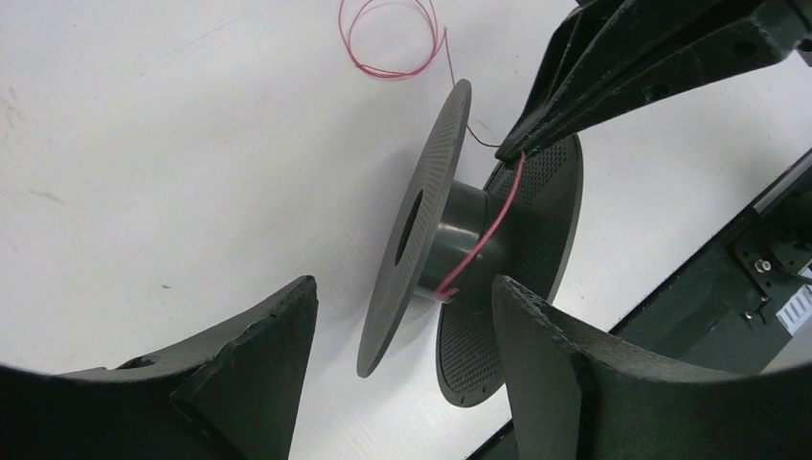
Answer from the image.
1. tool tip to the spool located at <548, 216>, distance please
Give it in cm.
10.5
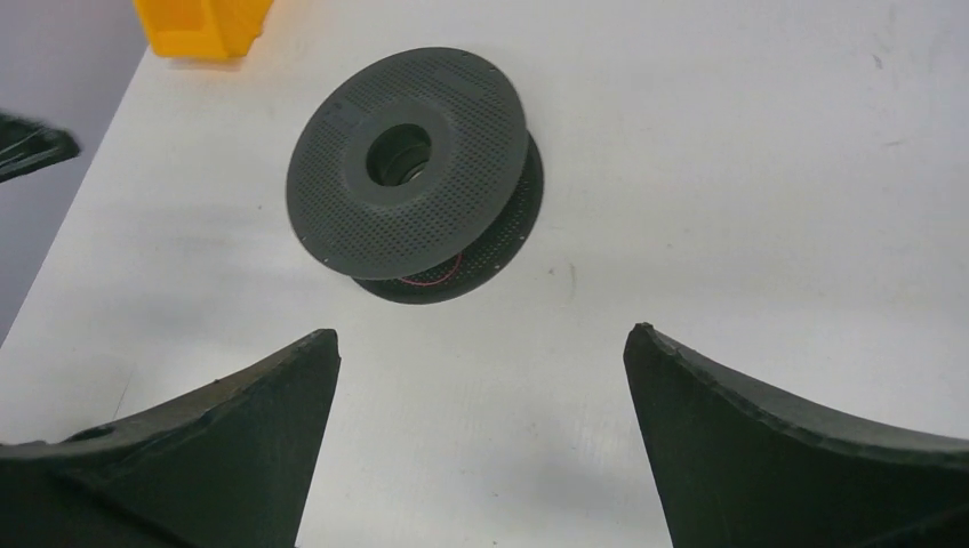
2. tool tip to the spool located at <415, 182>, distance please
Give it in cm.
23.1
